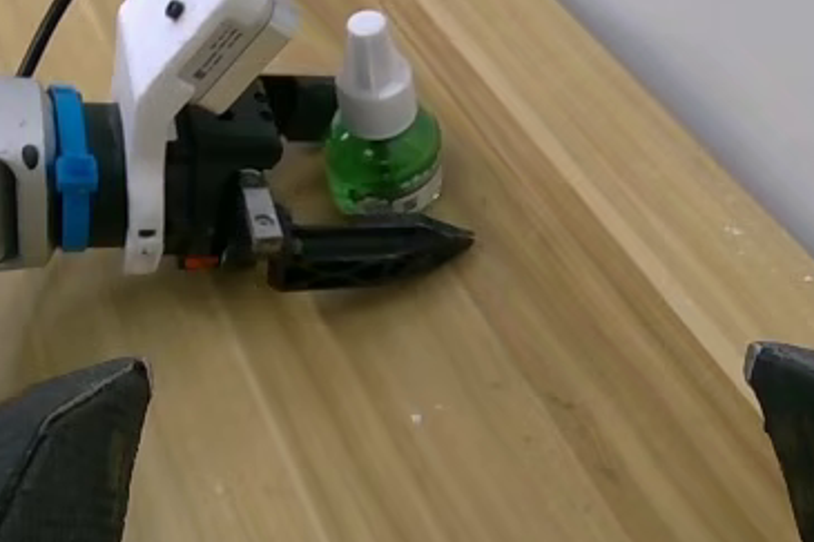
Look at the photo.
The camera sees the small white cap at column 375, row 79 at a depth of 30.0 centimetres.
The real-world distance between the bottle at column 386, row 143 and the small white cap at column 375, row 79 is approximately 2.6 centimetres.
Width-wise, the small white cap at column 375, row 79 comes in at 2.6 centimetres.
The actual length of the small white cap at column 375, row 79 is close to 4.5 centimetres.
